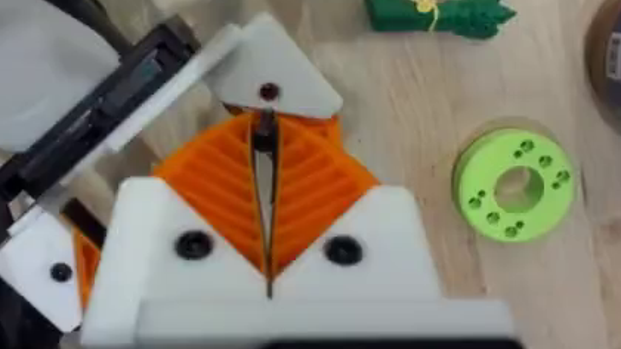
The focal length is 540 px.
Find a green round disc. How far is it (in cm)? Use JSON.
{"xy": [512, 173], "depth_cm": 42.6}
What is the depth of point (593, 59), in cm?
40.1
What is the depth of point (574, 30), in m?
0.41
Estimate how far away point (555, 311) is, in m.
0.45
